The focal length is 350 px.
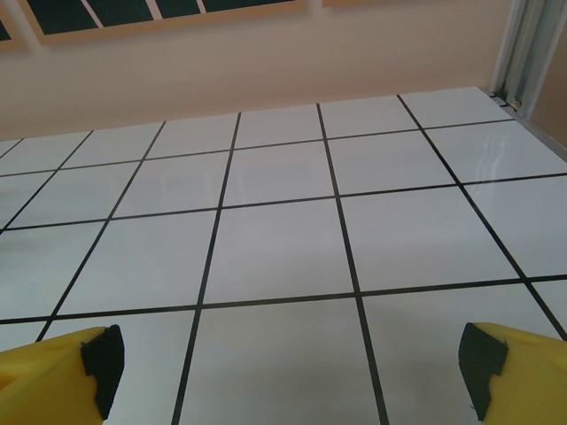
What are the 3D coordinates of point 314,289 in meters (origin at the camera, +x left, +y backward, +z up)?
(-0.019, -0.221, -0.047)

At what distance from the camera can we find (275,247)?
0.835ft

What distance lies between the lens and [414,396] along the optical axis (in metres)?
0.166

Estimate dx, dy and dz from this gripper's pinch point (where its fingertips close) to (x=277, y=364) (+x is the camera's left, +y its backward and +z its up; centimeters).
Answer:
(0.5, -9.3, -4.5)

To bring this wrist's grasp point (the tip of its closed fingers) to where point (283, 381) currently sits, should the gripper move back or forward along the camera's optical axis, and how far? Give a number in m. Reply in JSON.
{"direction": "forward", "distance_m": 0.086}

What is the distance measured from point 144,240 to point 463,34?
1.415ft

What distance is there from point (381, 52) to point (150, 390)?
43.2 centimetres

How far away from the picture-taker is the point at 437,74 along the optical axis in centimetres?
44.5

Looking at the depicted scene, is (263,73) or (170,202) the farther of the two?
(263,73)

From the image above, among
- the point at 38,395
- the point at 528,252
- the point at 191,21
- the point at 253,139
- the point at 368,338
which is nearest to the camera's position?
the point at 38,395

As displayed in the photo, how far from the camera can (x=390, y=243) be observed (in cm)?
24.4

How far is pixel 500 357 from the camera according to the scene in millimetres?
77

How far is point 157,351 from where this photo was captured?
0.200m

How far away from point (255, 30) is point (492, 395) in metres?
0.437

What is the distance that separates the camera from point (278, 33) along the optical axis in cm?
41.9

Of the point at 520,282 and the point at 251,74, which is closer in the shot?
the point at 520,282

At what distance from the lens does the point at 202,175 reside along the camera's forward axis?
34.1 centimetres

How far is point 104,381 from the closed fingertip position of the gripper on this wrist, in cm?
4.8

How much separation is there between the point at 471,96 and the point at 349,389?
37.4 centimetres

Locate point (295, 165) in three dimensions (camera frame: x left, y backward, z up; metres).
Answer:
(-0.012, -0.336, 0.049)

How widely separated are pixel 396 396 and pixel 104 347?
0.139 m

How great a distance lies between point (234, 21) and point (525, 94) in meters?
0.365

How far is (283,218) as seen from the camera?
279 millimetres

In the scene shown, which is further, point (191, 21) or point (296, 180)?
point (191, 21)

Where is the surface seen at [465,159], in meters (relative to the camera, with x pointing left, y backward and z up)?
(-0.163, -0.310, 0.050)

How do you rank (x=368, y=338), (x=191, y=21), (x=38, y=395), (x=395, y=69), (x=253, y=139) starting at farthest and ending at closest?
(x=395, y=69) > (x=191, y=21) > (x=253, y=139) > (x=368, y=338) > (x=38, y=395)

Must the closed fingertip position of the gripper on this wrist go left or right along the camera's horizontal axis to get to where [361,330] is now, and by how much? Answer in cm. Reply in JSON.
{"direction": "right", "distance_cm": 4.2}
